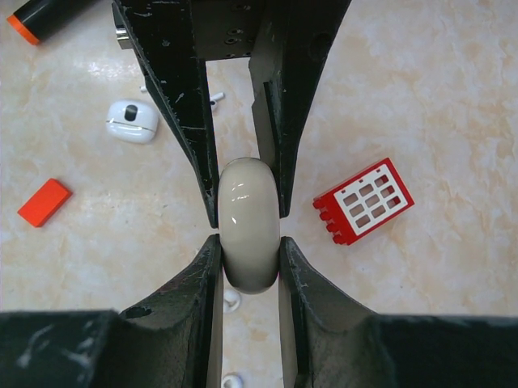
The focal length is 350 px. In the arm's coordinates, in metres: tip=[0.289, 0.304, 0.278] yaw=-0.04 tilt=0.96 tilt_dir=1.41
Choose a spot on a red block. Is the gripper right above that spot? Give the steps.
Red block: pixel (370, 198)
Spot straight below the gripper: (254, 244)
Error right in the picture ≈ 0.167 m
Error up in the picture ≈ 0.040 m
Picture right, in the arm's axes = (cos(yaw), sin(yaw)) = (cos(-0.04), sin(-0.04)) = (0.999, -0.040)
Picture up, in the arm's axes = (-sin(yaw), cos(yaw)) = (0.040, 0.999)
Move = error right × picture right + error up × picture up = 0.167 × (0.999, -0.040) + 0.040 × (0.040, 0.999) = (0.168, 0.033) m
New position = tip + move = (0.289, 0.304) + (0.168, 0.033) = (0.457, 0.337) m
Distance to move = √(0.168² + 0.033²) = 0.171 m
Lined up (within 0.02 m)? 0.171 ≥ 0.02, so no
